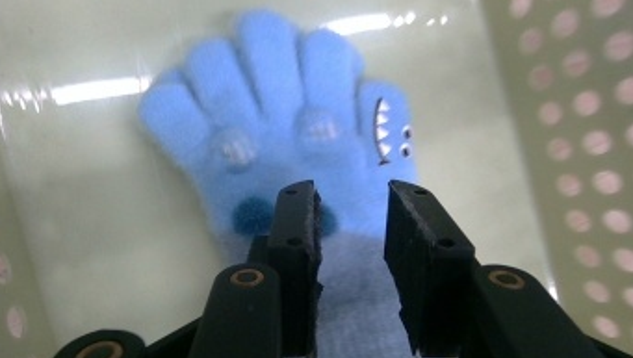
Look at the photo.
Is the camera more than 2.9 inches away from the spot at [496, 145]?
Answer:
Yes.
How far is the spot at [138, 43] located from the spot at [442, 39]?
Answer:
4.8 inches.
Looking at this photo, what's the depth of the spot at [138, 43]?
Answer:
5.6 inches.
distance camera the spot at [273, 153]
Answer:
5.1 inches.
